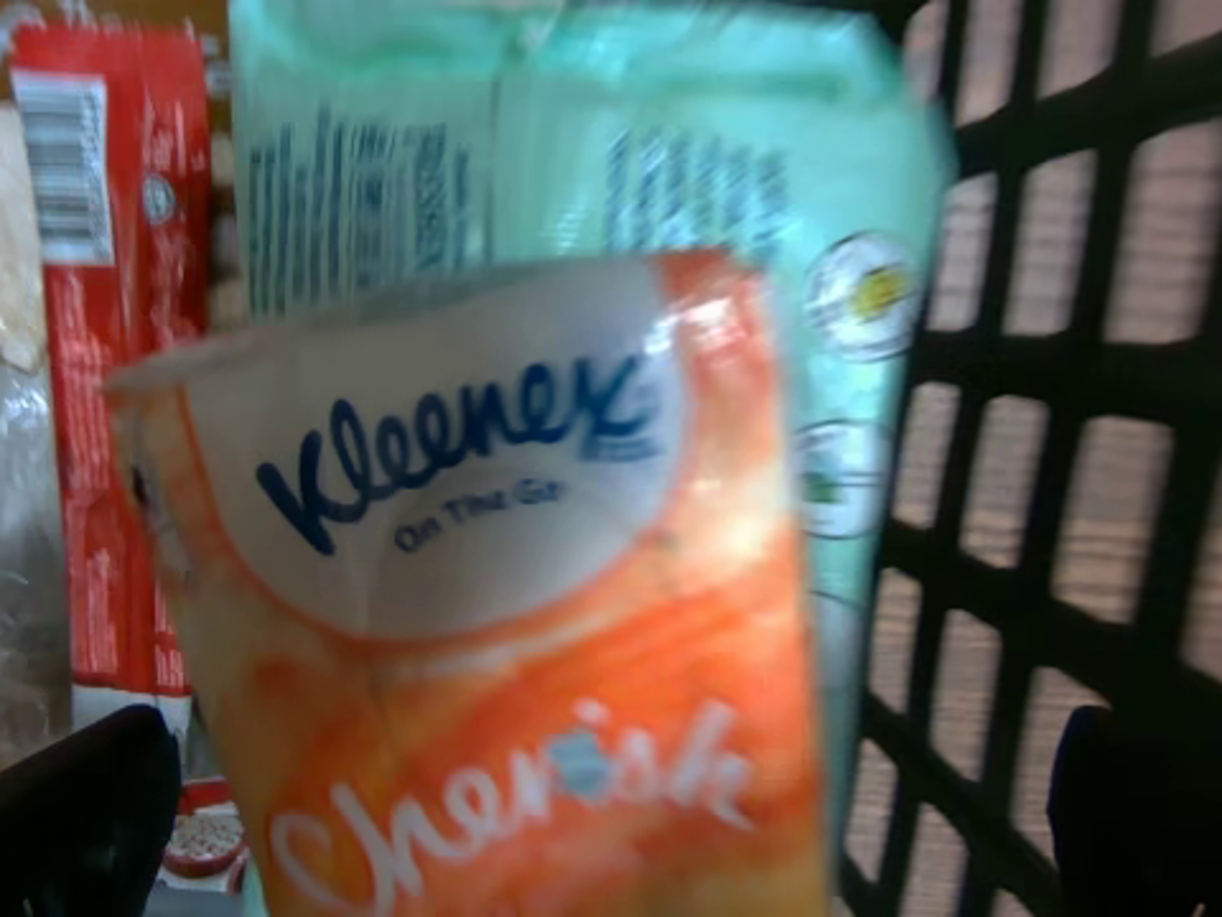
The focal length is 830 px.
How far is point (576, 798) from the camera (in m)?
0.07
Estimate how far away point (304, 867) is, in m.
0.07
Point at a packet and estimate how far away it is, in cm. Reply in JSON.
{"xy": [464, 492], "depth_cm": 6.5}
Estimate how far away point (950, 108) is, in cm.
14.8
